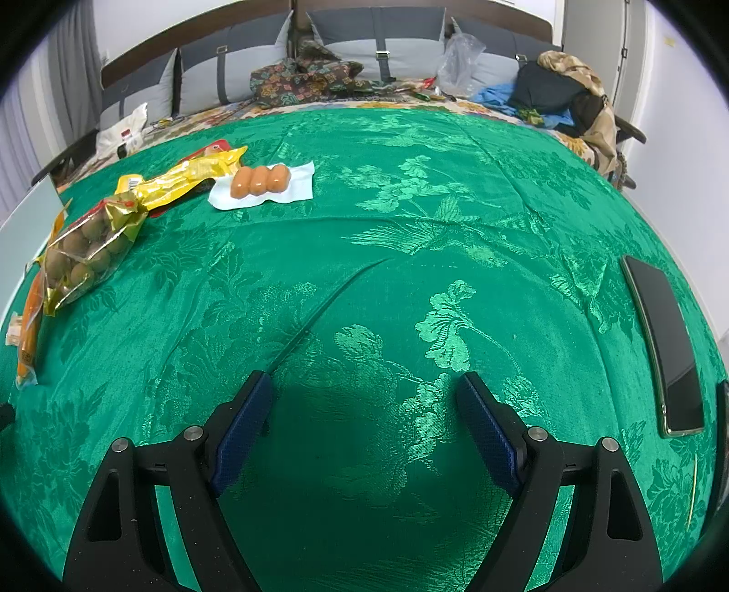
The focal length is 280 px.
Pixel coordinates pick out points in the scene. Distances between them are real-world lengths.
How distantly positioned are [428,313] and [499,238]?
3.47 inches

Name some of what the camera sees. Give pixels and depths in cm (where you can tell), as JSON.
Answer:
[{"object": "dark phone", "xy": [660, 341]}, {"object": "yellow packet", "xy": [182, 177], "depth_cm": 21.9}]

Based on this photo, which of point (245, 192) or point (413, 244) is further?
point (245, 192)

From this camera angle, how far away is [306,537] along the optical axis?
7.7 centimetres

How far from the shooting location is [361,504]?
0.283ft

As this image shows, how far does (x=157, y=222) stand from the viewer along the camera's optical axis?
8.20 inches

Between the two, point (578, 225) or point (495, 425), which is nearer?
point (495, 425)

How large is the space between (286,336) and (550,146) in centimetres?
50.0

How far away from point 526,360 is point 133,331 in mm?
226

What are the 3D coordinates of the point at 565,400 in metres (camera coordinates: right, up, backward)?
(0.100, -0.048, -0.105)

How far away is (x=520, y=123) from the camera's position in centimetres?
66.4

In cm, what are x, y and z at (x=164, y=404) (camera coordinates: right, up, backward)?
(-9.7, -5.1, -10.8)

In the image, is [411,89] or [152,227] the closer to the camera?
[152,227]

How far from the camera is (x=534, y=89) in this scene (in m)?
0.69

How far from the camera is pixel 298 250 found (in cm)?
17.1

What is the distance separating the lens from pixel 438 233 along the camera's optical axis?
0.18 meters

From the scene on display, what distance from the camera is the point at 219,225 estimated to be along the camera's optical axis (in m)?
0.19

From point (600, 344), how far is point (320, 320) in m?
0.16
